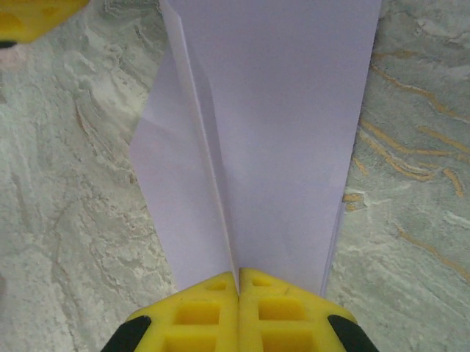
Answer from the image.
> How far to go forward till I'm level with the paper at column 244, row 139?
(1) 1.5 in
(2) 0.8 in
1
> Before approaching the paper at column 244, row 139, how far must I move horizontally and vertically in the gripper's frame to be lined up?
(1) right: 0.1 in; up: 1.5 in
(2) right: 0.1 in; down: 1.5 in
1
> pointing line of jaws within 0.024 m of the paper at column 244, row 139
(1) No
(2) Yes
1
